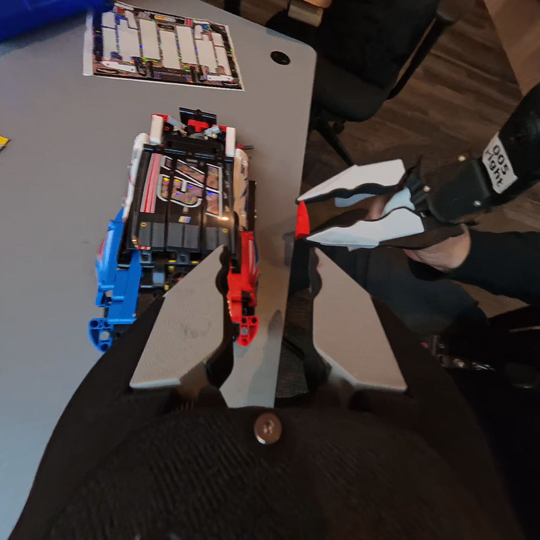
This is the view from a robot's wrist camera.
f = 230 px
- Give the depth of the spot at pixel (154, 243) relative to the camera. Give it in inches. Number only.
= 6.5
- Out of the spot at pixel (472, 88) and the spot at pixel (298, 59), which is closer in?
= spot at pixel (298, 59)
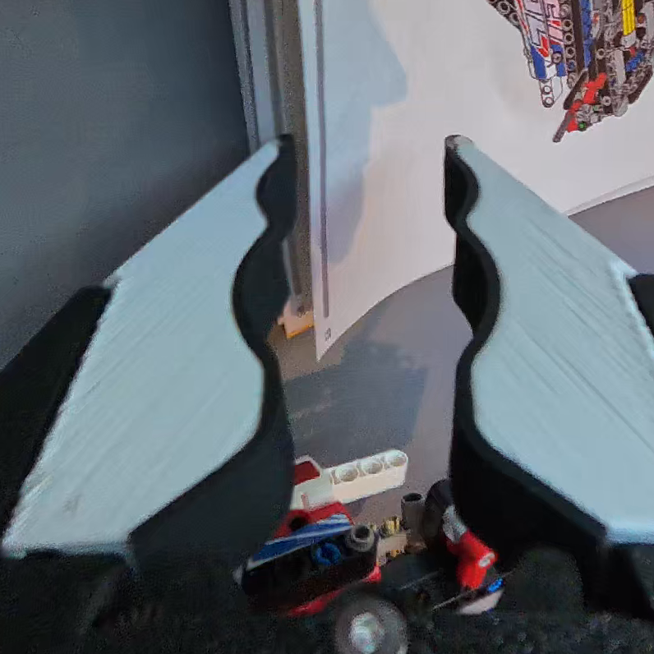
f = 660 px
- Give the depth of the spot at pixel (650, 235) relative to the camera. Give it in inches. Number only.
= 11.0
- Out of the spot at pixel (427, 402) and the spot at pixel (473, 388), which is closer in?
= spot at pixel (473, 388)
